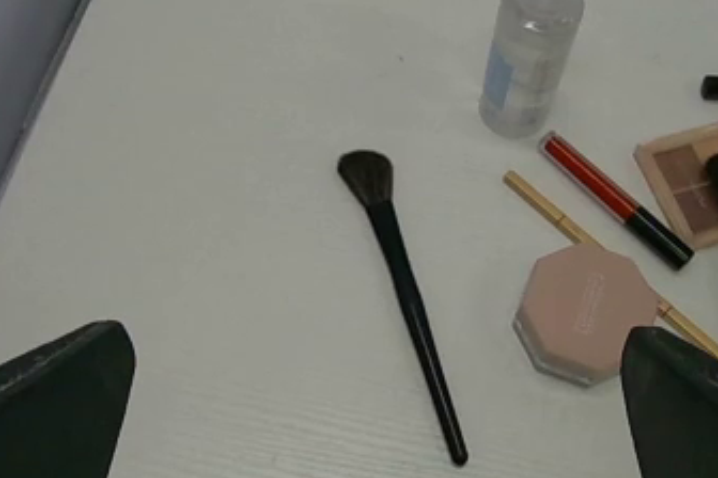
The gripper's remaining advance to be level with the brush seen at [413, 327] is 6 inches.
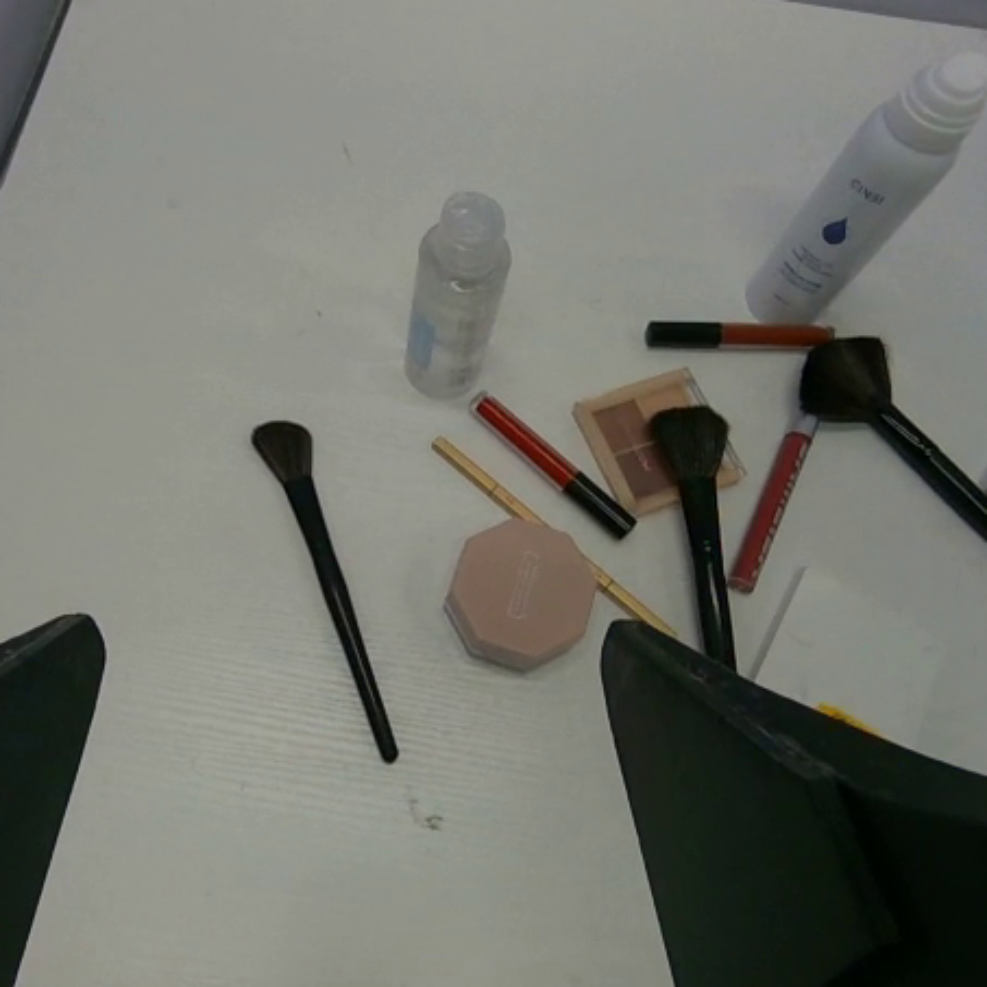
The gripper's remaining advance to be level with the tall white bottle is 11 inches.
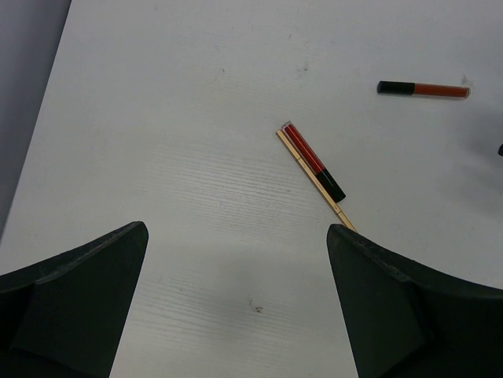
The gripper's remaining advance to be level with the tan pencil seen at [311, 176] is 6 inches.
